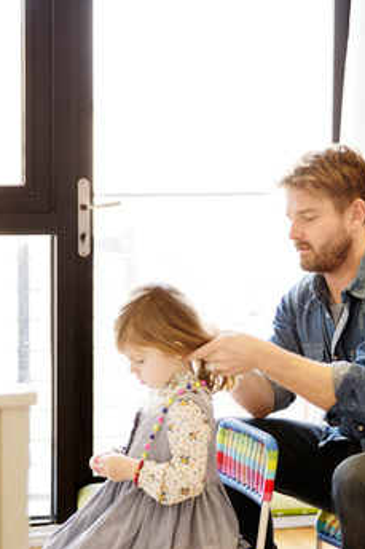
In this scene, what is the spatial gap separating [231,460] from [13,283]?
1.18 metres

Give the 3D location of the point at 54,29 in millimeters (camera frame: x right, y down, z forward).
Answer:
(-360, -692, 3300)

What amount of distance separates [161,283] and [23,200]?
117cm

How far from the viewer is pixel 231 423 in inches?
94.7

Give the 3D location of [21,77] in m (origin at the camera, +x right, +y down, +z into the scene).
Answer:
(-0.46, -0.56, 3.31)

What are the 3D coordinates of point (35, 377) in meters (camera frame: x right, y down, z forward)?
(-0.43, 0.30, 3.42)

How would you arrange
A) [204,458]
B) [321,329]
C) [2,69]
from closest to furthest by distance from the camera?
1. [204,458]
2. [321,329]
3. [2,69]

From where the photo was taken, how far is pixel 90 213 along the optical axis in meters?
3.37

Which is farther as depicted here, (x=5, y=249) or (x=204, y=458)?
(x=5, y=249)

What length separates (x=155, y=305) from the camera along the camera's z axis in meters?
2.19

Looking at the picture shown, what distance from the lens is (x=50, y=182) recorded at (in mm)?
3346

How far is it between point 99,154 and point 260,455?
1399 millimetres

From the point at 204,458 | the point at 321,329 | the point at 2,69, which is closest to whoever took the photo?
the point at 204,458

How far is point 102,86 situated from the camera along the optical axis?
3389mm

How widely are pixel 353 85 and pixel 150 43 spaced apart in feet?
1.98

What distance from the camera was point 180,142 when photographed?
3.46 m

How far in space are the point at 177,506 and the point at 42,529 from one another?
4.45 ft

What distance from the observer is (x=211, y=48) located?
345 centimetres

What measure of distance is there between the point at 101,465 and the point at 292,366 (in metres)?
0.41

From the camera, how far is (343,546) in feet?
7.30

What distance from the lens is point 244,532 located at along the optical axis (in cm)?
250

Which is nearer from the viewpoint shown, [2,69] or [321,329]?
[321,329]

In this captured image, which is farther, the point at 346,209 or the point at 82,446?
the point at 82,446
